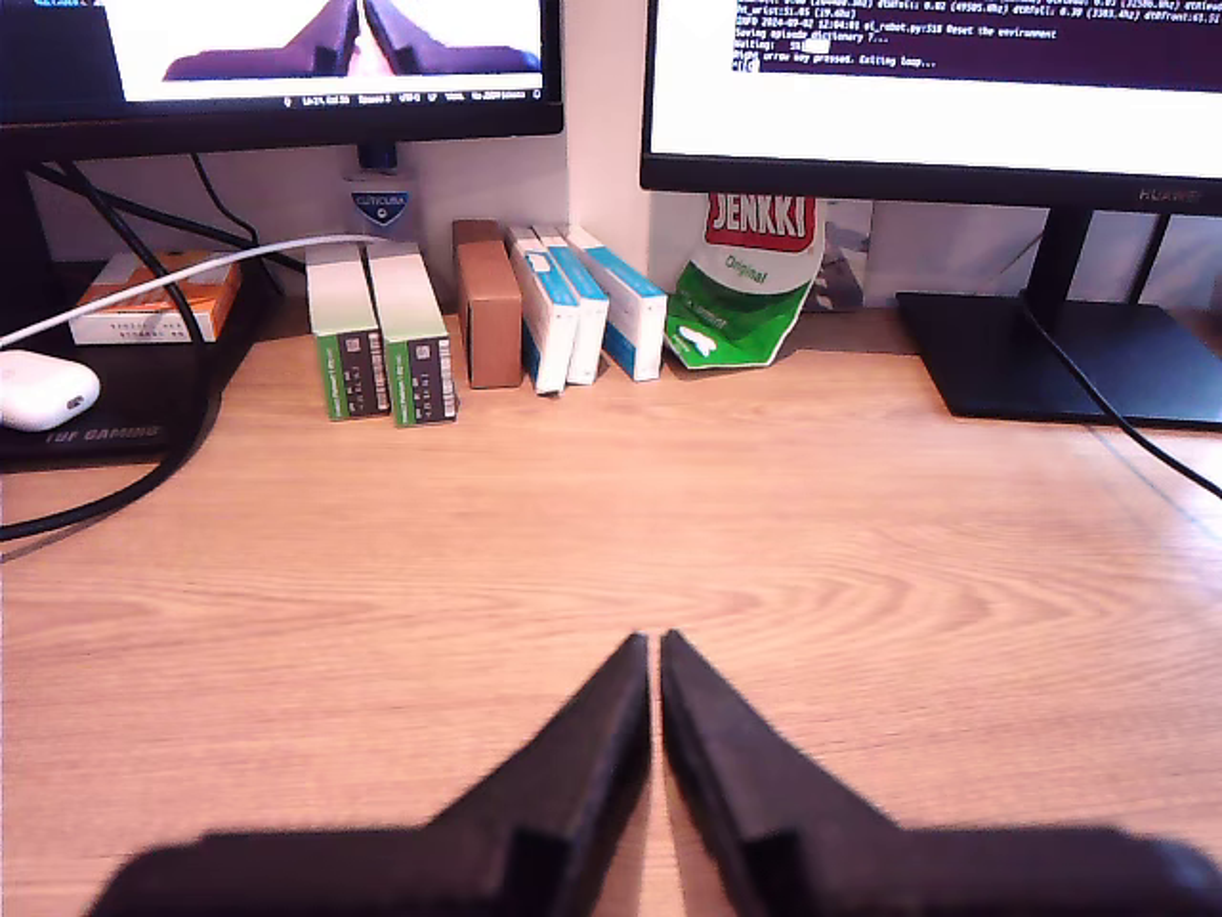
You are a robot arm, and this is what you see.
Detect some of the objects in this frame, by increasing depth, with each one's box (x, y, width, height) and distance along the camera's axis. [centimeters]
1. black computer monitor: [0, 0, 563, 331]; 38.8 cm
2. green and white box: [369, 243, 87, 183]; 42.5 cm
3. green and white box: [307, 245, 84, 175]; 42.9 cm
4. black computer monitor: [642, 0, 580, 428]; 43.6 cm
5. brown box: [69, 252, 172, 92]; 46.8 cm
6. blue and white box: [508, 227, 72, 167]; 47.0 cm
7. brown box: [453, 220, 70, 168]; 47.3 cm
8. blue and white box: [535, 225, 74, 159]; 47.9 cm
9. blue and white box: [565, 225, 101, 157]; 49.5 cm
10. black cable: [27, 164, 279, 109]; 52.1 cm
11. green gum bag: [666, 195, 159, 174]; 55.6 cm
12. black cable: [1127, 214, 43, 92]; 60.1 cm

